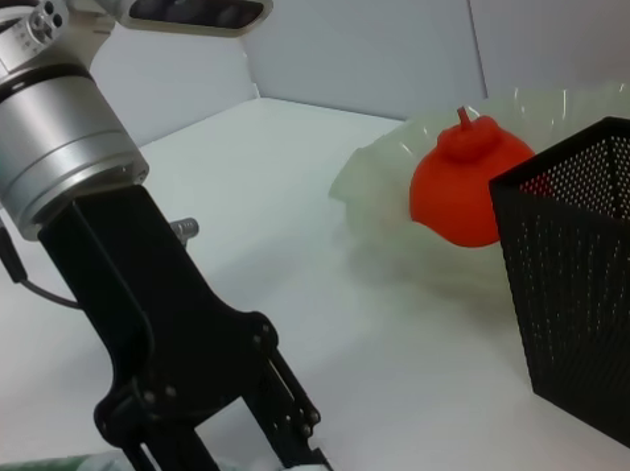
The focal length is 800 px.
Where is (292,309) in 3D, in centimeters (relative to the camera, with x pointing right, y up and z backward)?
(-1.4, -4.6, -50.3)

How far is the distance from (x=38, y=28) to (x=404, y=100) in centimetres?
49.0

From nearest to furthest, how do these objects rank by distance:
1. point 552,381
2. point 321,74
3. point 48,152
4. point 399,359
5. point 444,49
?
1. point 48,152
2. point 552,381
3. point 399,359
4. point 444,49
5. point 321,74

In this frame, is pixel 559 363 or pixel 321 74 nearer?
pixel 559 363

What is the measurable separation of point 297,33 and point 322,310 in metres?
0.44

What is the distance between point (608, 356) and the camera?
314 millimetres

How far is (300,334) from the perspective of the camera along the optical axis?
0.47 meters

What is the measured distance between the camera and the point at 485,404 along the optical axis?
37.7cm

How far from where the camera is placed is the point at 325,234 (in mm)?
585

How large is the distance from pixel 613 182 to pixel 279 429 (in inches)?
7.27

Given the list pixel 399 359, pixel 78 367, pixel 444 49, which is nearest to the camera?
pixel 399 359

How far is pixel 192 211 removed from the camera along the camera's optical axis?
27.60 inches

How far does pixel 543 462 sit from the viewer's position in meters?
0.34

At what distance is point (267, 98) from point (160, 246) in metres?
0.70

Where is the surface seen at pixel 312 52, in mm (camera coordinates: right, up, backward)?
(-3, 194, -838)

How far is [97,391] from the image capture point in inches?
18.92

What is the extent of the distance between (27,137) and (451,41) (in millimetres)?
441

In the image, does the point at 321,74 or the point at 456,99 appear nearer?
the point at 456,99

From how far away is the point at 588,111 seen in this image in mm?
540

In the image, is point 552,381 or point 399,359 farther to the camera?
point 399,359

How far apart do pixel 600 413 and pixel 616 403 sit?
0.01 metres

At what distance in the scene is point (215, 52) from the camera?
3.098 feet

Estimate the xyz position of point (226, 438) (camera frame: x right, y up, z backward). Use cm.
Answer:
(-4.4, -10.2, -40.6)
